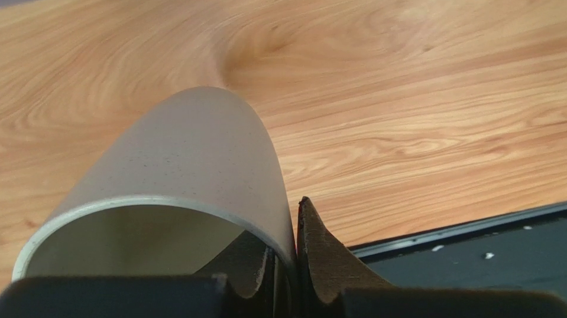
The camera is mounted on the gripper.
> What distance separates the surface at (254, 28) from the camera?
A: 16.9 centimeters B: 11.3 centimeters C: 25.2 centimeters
C: 25.2 centimeters
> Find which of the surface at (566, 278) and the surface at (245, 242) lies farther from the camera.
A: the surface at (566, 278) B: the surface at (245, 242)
A: the surface at (566, 278)
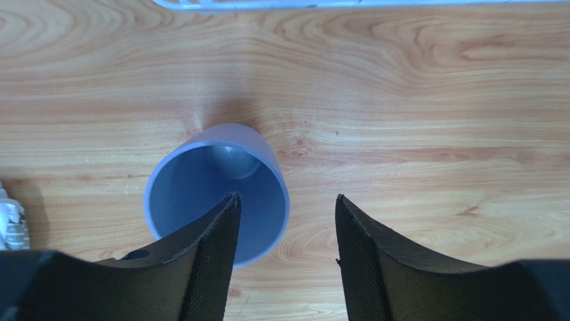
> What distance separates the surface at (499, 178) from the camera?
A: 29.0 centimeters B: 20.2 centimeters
A: 29.0 centimeters
